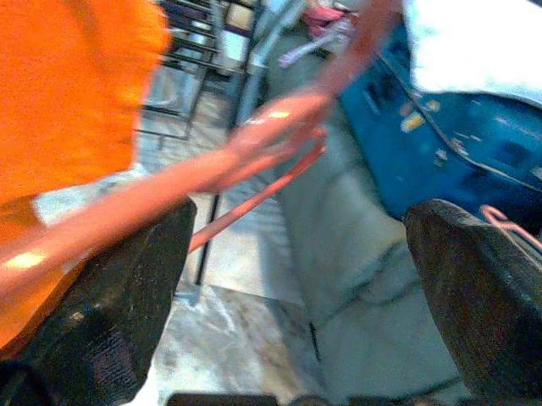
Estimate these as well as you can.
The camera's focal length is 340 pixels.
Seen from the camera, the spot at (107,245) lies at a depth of 3 inches.
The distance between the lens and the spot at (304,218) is 35 inches.
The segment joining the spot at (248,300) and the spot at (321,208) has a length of 13 inches.
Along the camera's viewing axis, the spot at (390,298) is 25 inches out.
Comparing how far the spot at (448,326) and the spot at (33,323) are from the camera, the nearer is the spot at (33,323).
